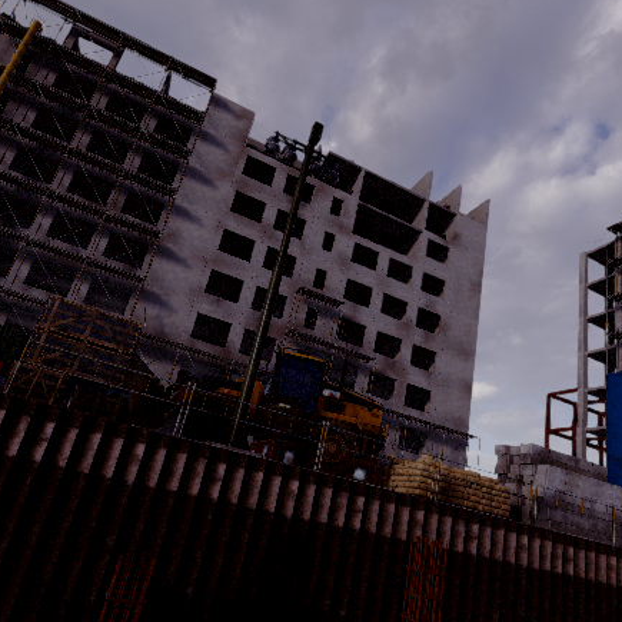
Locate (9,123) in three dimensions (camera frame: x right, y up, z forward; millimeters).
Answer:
(-21582, 13245, 33891)

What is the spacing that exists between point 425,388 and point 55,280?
34.0m

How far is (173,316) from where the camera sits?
35870 mm

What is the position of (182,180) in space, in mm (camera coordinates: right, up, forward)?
(-10907, 10858, 39764)

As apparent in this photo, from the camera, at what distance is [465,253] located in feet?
165

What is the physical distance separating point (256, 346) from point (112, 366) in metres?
3.89

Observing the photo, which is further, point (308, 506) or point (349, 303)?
point (349, 303)

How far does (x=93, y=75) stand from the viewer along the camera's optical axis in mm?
39315

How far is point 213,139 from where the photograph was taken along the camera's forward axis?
42223 mm

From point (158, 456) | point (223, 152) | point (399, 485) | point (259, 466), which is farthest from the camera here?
point (223, 152)

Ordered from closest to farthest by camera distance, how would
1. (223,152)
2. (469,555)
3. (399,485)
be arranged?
(469,555), (399,485), (223,152)

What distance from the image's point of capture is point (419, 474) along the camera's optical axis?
14.5 m

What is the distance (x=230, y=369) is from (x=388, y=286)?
18.4m

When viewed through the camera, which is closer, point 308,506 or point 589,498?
point 308,506

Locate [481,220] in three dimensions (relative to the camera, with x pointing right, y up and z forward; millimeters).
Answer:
(19709, 10233, 54097)

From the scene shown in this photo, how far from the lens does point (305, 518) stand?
1153cm

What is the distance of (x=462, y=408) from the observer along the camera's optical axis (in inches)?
1730

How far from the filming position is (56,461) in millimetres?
9926

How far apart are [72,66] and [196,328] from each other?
23.3 meters

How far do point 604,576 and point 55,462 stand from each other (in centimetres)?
1716

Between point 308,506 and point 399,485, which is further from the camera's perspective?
point 399,485

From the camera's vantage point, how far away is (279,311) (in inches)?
1708

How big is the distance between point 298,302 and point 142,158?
1758 centimetres
